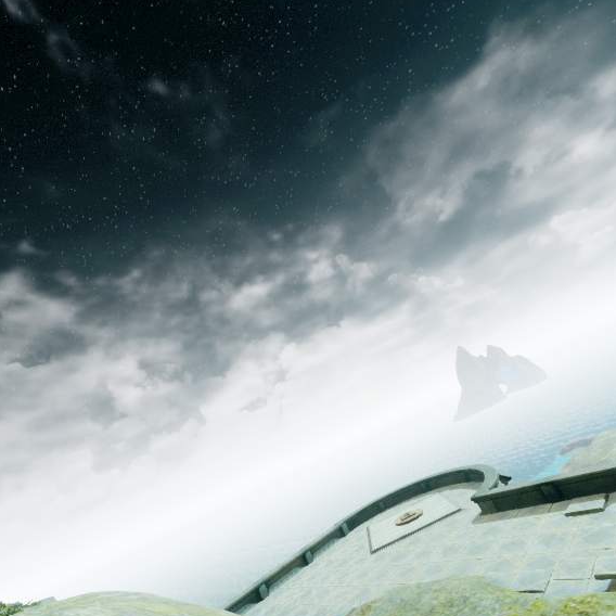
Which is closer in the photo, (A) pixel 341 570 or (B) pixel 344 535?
(A) pixel 341 570

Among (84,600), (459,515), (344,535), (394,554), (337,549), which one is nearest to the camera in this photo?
(84,600)

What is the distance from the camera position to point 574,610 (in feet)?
25.5

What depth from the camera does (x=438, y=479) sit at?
25814 mm

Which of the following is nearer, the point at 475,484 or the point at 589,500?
the point at 589,500

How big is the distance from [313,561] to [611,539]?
17.7 metres

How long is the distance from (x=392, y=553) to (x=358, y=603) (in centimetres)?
421

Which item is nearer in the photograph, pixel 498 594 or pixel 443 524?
pixel 498 594

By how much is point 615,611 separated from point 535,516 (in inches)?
318

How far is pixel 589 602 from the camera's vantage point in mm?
7779

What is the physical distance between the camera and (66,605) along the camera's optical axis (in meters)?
13.6

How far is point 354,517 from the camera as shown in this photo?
25920mm

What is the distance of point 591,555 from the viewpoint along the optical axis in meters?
10.3

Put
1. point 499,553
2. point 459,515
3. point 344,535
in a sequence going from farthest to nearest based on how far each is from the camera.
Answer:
point 344,535 → point 459,515 → point 499,553

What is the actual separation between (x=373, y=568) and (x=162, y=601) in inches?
385

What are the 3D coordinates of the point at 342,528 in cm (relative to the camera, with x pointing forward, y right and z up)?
(2484, 254, -1636)

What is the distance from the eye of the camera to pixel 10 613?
12.6m

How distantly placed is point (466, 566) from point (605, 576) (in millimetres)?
5878

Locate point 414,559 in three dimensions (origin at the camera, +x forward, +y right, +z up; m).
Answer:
(15.68, 4.99, -11.79)

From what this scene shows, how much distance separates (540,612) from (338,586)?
11.4 meters

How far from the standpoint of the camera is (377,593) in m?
14.1

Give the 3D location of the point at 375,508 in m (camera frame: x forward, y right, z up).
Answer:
(26.73, 5.37, -15.95)

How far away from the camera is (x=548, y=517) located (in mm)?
13740
